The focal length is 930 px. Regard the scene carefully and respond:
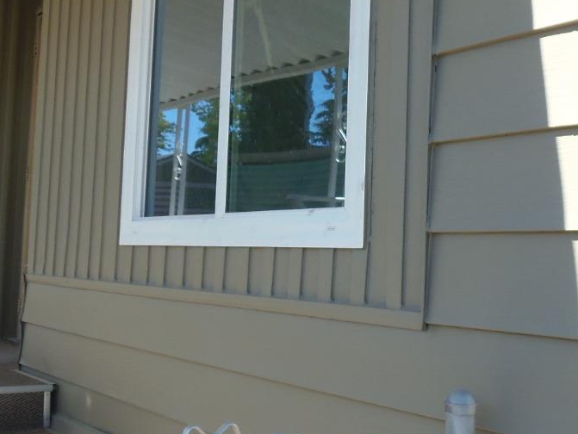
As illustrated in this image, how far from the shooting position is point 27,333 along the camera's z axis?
453 cm

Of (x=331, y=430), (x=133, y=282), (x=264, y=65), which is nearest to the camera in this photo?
(x=331, y=430)

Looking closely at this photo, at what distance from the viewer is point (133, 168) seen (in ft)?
12.0

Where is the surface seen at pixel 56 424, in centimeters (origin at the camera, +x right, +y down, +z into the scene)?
(-96, 86, 397)

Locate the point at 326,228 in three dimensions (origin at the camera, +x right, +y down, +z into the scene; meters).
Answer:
(0.10, 0.03, 2.46)

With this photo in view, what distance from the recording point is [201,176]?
3.23 meters

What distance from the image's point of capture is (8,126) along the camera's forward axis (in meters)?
6.29

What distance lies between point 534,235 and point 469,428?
400mm

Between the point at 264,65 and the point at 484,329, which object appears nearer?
the point at 484,329

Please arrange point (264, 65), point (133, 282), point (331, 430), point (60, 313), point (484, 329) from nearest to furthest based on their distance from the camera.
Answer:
1. point (484, 329)
2. point (331, 430)
3. point (264, 65)
4. point (133, 282)
5. point (60, 313)

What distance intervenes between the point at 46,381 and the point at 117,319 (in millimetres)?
681

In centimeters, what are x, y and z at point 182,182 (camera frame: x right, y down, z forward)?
(-38, -12, 336)

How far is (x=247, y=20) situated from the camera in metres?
2.99

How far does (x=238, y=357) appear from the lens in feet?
9.26

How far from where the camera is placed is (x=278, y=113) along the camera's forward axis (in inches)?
111

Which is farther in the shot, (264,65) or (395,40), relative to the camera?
(264,65)

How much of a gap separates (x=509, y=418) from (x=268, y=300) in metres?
0.98

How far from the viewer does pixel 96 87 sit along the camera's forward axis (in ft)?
13.4

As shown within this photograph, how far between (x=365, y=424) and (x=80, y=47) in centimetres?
265

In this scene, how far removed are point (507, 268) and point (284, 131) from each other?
1056 mm

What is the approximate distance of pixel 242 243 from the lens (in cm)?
284

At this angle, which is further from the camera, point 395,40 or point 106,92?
point 106,92

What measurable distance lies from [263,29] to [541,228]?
1390 mm
